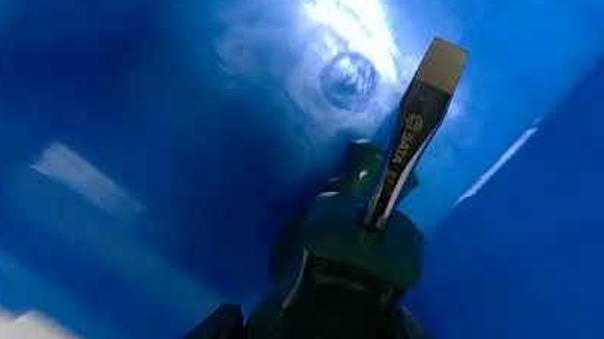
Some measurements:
how far sideways is the green-and-black stubby screwdriver near <347, 245> from the tool tip
Give it in centimeters.
right 0.8 centimetres
How far away does the green-and-black stubby screwdriver near <347, 245> sit from the point where this was shot?
[A] 12.2 centimetres [B] 19.4 centimetres [C] 7.7 centimetres [D] 4.9 centimetres
[A] 12.2 centimetres
